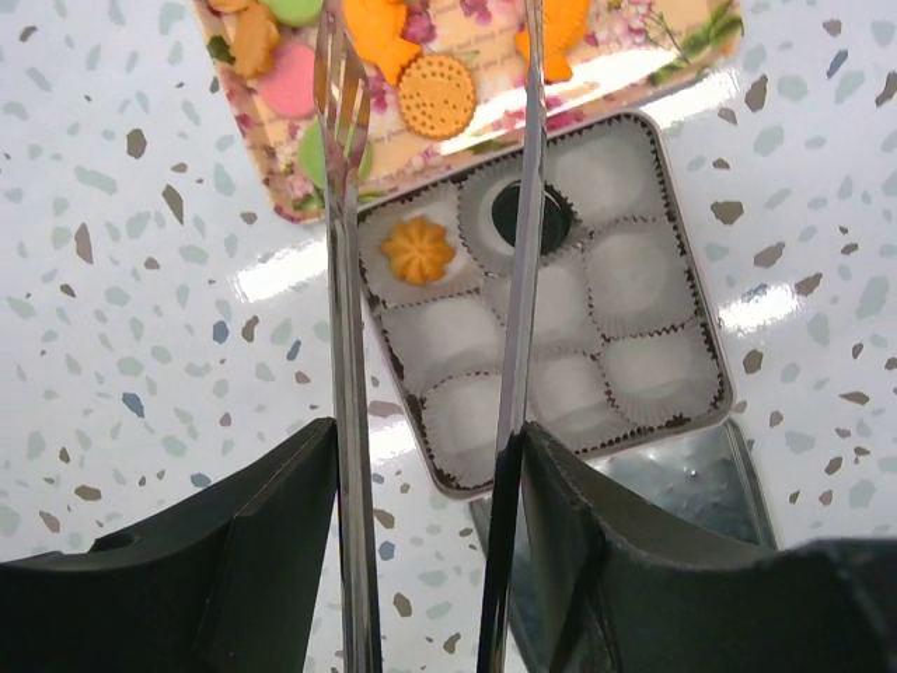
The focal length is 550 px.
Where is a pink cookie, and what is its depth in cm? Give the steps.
Location: (285, 90)
Edge pixels: (285, 42), (285, 117)
Span in pixels = 117 - 42 = 75 px
True span ~ 4.4 cm
Depth = focal length * true span / span in pixels = 550 * 4.4 / 75 = 32.3 cm
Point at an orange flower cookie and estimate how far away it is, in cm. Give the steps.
Location: (418, 253)
Edge pixels: (404, 221), (432, 281)
Span in pixels = sqrt((432 - 404)**2 + (281 - 221)**2) = 66 px
True span ~ 4.1 cm
Depth = focal length * true span / span in pixels = 550 * 4.1 / 66 = 34.2 cm
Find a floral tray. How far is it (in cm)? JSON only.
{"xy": [642, 48], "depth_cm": 31.9}
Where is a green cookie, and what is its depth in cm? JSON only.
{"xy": [310, 146], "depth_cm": 34.1}
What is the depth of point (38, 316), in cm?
38.8
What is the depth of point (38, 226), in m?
0.375
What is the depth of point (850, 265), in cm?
33.4
